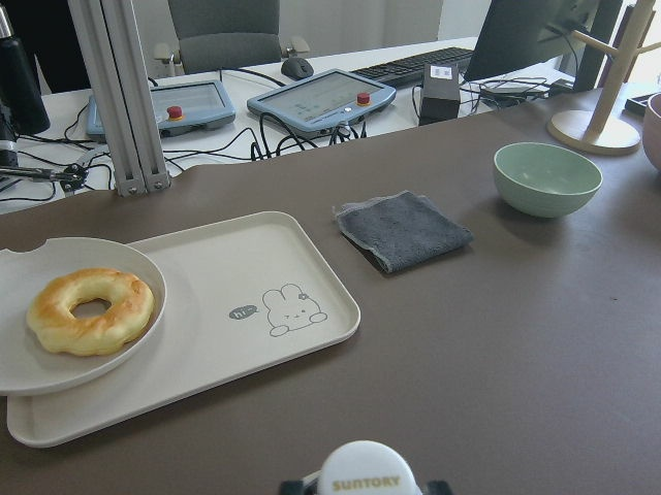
pixel column 395, row 431–pixel column 445, row 369 distance (centimeters) = 8.0
true distance pixel column 285, row 300 to pixel column 552, row 51 (centimeters) = 87.9
pixel column 2, row 341 depth (centimeters) = 41.9
pixel column 552, row 51 depth value (centimeters) = 101.8
sensor-to-pixel column 445, row 369 distance (centimeters) = 43.0
farther item, pixel column 395, row 431 vs pixel column 285, row 300 = pixel column 285, row 300
range to pixel column 111, row 105 (centimeters) = 55.3
